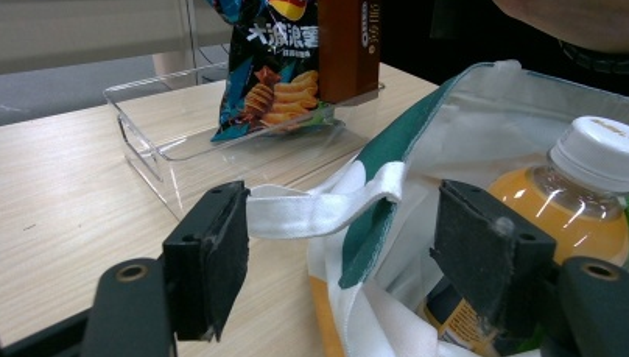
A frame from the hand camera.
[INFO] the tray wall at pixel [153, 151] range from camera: 26.6 cm
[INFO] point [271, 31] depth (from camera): 32.9 cm
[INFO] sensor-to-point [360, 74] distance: 34.6 cm
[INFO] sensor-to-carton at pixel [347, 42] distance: 33.1 cm
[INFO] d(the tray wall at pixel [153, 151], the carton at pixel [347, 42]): 20.5 cm
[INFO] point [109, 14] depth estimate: 133.9 cm
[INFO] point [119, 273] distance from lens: 6.2 cm
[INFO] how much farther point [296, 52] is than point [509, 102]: 6.5 cm
